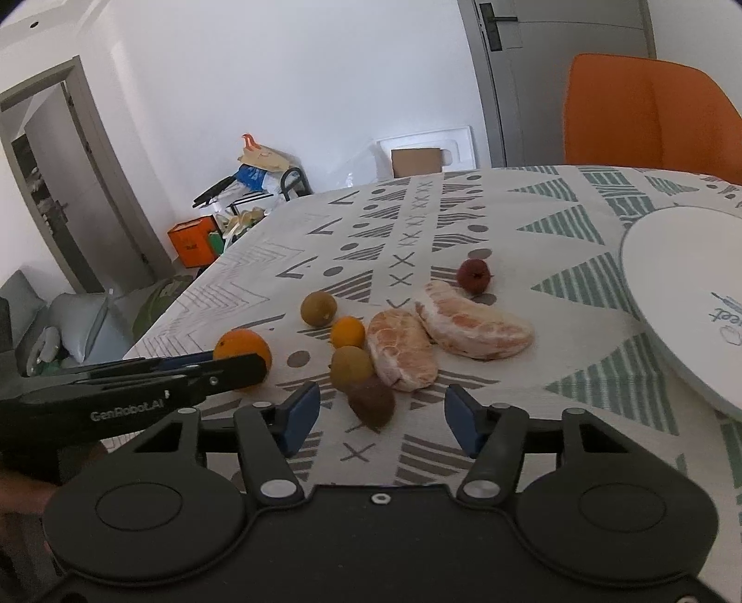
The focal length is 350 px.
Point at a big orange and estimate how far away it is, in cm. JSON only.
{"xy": [238, 342], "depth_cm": 20.0}
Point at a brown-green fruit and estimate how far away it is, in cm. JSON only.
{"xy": [318, 306], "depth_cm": 24.9}
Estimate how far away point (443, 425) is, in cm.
17.0
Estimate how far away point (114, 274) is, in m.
2.37
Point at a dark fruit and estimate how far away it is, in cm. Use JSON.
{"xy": [472, 275], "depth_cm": 23.2}
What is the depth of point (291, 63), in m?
1.39
